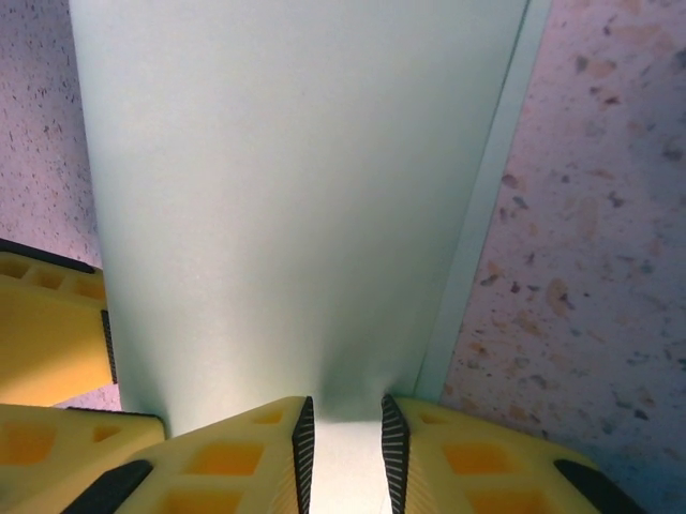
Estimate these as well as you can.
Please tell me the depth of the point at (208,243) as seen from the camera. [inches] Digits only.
3.6
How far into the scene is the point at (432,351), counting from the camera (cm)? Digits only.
8.2
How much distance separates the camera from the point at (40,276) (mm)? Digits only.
127
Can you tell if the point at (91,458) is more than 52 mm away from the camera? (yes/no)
Yes
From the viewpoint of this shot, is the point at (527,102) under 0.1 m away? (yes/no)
Yes
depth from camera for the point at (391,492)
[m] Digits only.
0.089
